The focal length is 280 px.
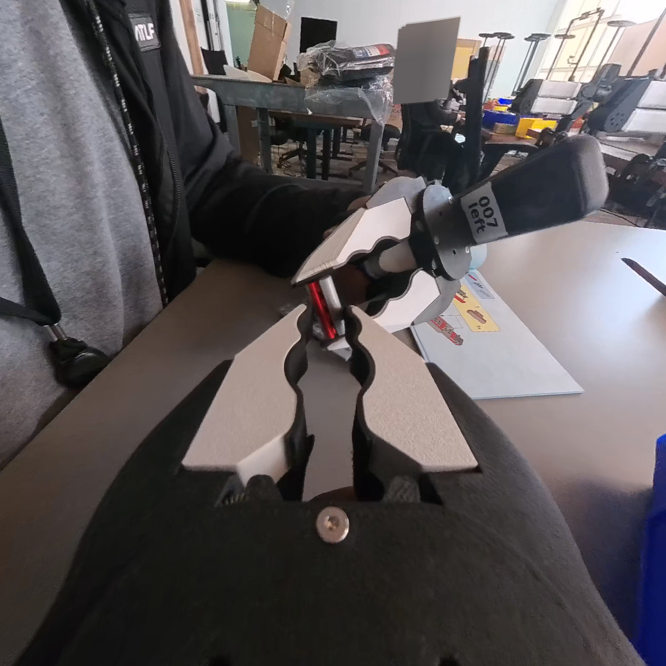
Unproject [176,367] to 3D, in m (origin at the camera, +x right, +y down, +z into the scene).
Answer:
(-0.131, 0.029, 0.233)

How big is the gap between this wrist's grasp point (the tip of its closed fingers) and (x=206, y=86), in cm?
203.3

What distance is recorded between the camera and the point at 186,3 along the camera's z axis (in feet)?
13.102

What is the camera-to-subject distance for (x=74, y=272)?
197 mm

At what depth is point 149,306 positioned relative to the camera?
0.273 m

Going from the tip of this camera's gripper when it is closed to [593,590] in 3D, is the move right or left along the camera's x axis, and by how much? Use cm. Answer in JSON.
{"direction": "right", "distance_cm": 4.5}

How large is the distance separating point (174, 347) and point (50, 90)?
0.178 m

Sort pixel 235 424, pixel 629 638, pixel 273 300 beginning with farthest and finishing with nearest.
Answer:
pixel 273 300 → pixel 629 638 → pixel 235 424

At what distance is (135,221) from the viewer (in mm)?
236

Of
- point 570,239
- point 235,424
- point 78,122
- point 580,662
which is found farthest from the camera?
point 570,239

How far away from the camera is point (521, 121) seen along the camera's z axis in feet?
6.171

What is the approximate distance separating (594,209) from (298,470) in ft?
0.749

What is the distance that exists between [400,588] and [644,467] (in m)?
0.258

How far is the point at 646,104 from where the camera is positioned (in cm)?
80.2

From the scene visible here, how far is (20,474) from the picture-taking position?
0.168 metres

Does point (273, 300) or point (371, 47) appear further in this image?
point (371, 47)

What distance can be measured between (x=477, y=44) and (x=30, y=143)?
7221mm

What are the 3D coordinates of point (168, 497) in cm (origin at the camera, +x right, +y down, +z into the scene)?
(-3.4, 3.4, 5.7)

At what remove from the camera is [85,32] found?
7.24 inches

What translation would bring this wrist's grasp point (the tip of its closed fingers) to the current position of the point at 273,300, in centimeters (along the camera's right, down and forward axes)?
(-6.4, -2.1, 15.4)

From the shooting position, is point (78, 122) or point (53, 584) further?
point (78, 122)

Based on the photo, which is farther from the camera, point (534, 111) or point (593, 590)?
point (534, 111)

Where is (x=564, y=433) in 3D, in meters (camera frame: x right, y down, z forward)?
(0.173, 0.075, 0.208)

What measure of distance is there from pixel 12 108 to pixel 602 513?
407 mm

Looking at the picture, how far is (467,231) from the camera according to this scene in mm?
223

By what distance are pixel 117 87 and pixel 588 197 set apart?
0.314 m

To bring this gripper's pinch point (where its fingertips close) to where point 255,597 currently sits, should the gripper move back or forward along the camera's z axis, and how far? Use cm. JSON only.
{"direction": "back", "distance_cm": 11.1}
